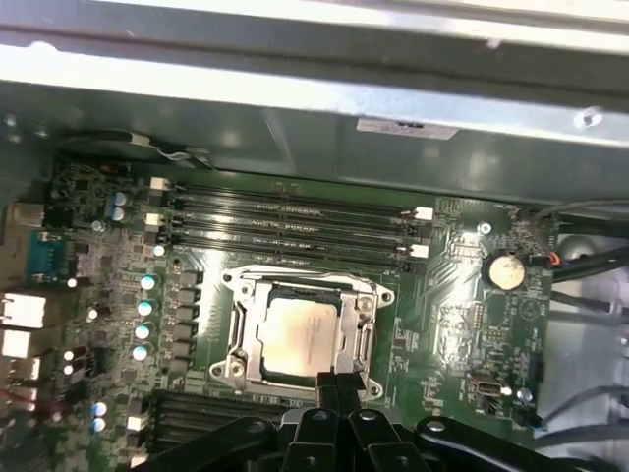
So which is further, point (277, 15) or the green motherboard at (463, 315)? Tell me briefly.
The green motherboard at (463, 315) is further.
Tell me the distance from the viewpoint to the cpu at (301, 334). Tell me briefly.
Somewhere near 226 millimeters.
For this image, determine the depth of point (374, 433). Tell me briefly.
103 millimeters, roughly.
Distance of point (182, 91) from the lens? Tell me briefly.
I'd say 83 millimeters.
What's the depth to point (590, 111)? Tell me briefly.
80 millimeters.
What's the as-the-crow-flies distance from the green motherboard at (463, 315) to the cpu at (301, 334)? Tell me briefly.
approx 97 millimeters
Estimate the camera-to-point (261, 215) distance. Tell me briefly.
232 millimeters.
